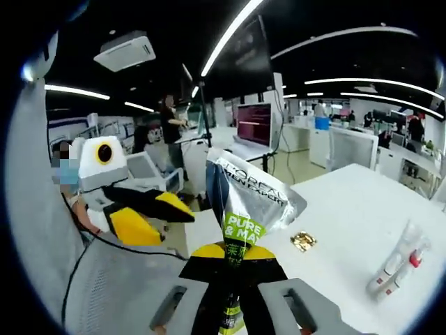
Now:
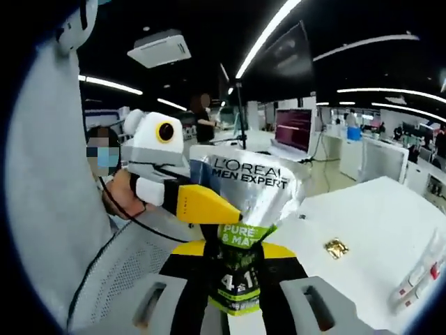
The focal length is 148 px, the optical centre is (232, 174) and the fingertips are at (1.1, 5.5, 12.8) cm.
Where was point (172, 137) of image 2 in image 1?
[111, 157]
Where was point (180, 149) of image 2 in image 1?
[121, 165]
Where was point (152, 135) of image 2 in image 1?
[93, 159]
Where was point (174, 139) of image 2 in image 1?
[113, 158]
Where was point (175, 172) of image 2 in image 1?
[126, 185]
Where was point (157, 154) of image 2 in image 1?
[101, 176]
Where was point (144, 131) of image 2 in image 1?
[86, 157]
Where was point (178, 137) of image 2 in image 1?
[117, 155]
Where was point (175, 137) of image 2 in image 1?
[114, 156]
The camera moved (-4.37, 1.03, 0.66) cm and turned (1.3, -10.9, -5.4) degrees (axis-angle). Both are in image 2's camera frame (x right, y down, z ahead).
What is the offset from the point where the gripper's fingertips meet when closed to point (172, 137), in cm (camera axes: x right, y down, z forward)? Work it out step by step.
Same point in image 1: (111, 157)
Lens distortion: too large to triangulate
Depth ~ 16.8 cm
Right of the camera ~ -7.4 cm
Down from the camera ~ -4.6 cm
From the fingertips = (right, down, depth) - fingertips = (-7.4, -4.6, 16.8) - (1.1, 5.5, 12.8) = (-8.5, -10.1, 4.0) cm
Between the fingers? no
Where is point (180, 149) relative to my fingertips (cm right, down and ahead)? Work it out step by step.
Same point in image 1: (121, 165)
Lens distortion: too large to triangulate
Depth ~ 18.2 cm
Right of the camera ~ -6.8 cm
Down from the camera ~ -3.4 cm
From the fingertips = (right, down, depth) - fingertips = (-6.8, -3.4, 18.2) - (1.1, 5.5, 12.8) = (-7.9, -8.9, 5.4) cm
Between the fingers? no
